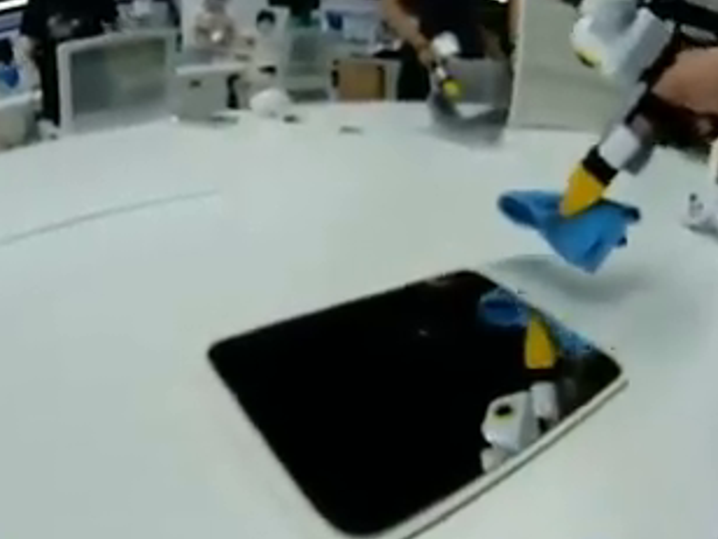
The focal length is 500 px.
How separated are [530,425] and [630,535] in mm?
83

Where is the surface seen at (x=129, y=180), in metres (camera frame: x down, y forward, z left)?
(-0.129, 0.616, 0.306)

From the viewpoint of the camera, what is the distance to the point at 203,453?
219mm

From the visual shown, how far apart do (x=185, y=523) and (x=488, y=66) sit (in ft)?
5.472

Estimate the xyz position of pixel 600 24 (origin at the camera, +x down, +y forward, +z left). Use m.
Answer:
(-0.187, 0.306, -0.185)

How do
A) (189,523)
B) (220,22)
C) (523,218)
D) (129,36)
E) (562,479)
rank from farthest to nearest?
(220,22), (129,36), (523,218), (562,479), (189,523)

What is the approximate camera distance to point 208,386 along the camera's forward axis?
0.865 feet

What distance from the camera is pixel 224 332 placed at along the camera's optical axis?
311 millimetres

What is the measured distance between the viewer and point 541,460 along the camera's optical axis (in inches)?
9.15

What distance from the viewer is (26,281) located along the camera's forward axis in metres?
0.359

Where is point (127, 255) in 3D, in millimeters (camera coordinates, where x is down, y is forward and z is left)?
(-17, 409, 205)

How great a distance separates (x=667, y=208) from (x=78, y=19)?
2.357m

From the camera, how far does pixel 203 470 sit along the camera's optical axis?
8.23 inches

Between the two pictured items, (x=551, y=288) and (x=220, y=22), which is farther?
(x=220, y=22)

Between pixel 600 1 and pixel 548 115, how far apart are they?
3.389ft

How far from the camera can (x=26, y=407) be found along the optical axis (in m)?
0.229

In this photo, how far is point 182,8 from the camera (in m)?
5.170

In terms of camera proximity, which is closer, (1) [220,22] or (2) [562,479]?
(2) [562,479]

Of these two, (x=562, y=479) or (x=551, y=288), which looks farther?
(x=551, y=288)

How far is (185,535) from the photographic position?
176mm

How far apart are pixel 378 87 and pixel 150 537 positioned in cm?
394.3

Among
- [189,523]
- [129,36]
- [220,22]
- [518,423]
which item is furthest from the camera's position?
[220,22]

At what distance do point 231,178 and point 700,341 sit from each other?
0.565 meters
